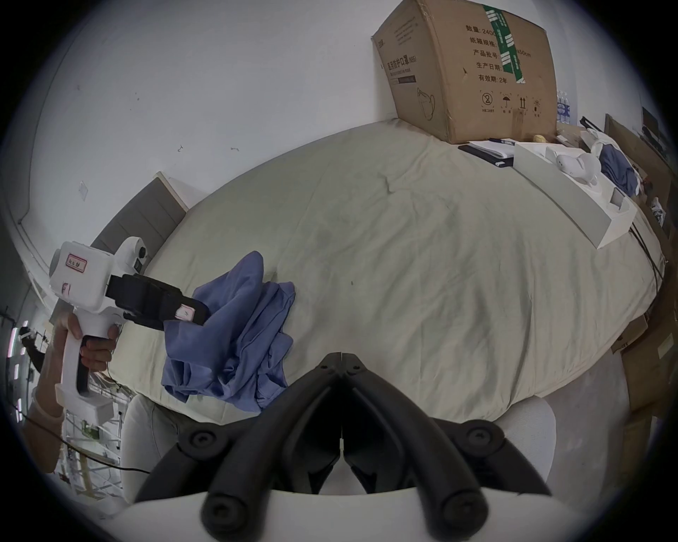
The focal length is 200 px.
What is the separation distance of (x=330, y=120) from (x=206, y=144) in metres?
0.744

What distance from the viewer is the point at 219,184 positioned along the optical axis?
107.6 centimetres

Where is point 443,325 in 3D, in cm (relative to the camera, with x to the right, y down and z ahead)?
(10.7, 5.5, 18.3)

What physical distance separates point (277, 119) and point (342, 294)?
1.075m

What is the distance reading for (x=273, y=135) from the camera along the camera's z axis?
2.955 ft

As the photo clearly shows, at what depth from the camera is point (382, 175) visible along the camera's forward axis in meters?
0.414

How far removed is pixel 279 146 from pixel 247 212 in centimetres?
66.7

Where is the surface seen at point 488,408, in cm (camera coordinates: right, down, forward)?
(13.3, 12.2, 11.7)

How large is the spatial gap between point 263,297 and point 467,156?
0.542 metres

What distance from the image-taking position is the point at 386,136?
624mm

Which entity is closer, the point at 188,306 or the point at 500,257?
the point at 188,306

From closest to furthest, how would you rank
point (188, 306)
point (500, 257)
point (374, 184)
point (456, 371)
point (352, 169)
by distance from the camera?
point (456, 371)
point (188, 306)
point (500, 257)
point (374, 184)
point (352, 169)

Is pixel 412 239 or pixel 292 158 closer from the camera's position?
pixel 412 239

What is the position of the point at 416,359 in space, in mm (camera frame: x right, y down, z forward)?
(75, 85, 172)

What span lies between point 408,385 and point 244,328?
0.205m

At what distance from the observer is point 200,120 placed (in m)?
0.747

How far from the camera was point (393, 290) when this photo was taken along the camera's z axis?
0.229 meters

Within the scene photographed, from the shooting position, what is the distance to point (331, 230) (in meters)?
0.340

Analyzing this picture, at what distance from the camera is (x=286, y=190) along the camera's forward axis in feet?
1.777

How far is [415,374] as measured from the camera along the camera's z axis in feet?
0.539

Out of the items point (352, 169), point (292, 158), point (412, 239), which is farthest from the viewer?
point (292, 158)

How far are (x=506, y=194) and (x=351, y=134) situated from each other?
75.9 cm
